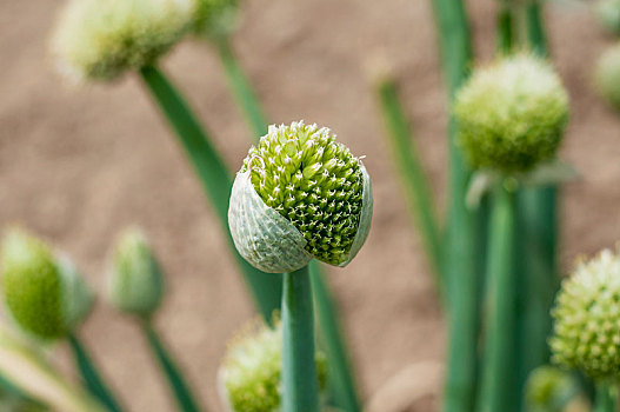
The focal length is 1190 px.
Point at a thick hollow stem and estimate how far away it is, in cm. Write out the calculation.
Location: (211, 179)
Endpoints: (152, 66), (274, 309)
Apparent size = √((274 − 152)² + (309 − 66)²) = 272 px
Physical size ≈ 9.0 cm
Distance from the camera = focal length × physical size ÷ apparent size = 1190 × 9.0 ÷ 272 = 39.4 cm
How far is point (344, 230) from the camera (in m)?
0.264
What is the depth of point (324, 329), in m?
0.476
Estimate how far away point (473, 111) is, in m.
0.382
